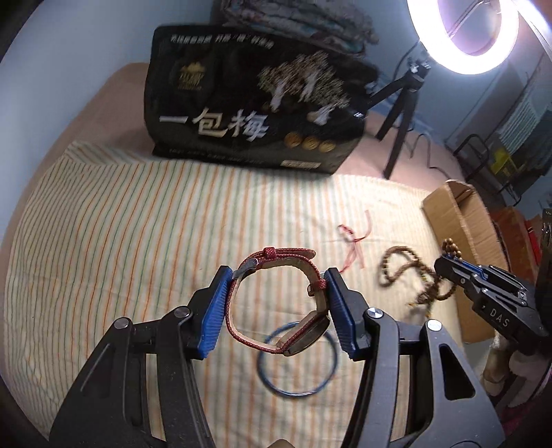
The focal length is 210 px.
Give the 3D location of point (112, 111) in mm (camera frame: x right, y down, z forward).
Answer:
(-264, -173, 232)

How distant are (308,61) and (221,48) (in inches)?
3.18

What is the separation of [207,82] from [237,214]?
0.132 metres

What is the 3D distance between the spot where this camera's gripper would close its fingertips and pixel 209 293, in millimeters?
51

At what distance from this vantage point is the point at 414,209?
0.284 meters

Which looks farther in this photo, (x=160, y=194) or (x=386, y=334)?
(x=160, y=194)

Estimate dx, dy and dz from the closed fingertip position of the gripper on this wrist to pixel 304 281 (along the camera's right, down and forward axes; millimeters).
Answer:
(25, 23, 55)

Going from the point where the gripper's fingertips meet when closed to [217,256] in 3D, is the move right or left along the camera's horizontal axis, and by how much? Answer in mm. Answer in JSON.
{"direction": "left", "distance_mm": 51}

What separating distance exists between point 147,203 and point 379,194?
11.31 inches

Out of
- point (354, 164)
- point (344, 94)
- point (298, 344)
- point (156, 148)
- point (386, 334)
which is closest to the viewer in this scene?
point (386, 334)

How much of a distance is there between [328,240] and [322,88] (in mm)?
157

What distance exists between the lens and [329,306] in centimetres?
10.2

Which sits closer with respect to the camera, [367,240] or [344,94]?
[344,94]

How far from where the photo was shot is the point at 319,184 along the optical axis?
25.4 cm

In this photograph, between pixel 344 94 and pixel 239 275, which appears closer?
pixel 239 275

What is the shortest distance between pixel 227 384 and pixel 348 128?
26.9cm

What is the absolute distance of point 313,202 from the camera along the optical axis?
0.236 metres

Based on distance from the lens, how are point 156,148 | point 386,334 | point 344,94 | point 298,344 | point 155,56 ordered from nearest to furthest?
1. point 386,334
2. point 298,344
3. point 155,56
4. point 344,94
5. point 156,148

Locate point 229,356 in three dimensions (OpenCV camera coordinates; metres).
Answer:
(-0.037, 0.107, 0.138)

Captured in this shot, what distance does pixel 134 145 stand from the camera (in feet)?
0.684

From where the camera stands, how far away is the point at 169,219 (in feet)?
0.590

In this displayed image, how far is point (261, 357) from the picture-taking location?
14.3 centimetres

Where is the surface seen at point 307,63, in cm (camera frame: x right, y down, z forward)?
(2.9, -14.5, 15.9)

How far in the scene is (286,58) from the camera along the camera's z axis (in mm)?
154

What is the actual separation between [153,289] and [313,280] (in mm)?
128

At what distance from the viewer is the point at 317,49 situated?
0.485 ft

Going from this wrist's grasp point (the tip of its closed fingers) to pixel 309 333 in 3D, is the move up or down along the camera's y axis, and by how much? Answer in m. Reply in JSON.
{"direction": "down", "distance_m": 0.024}
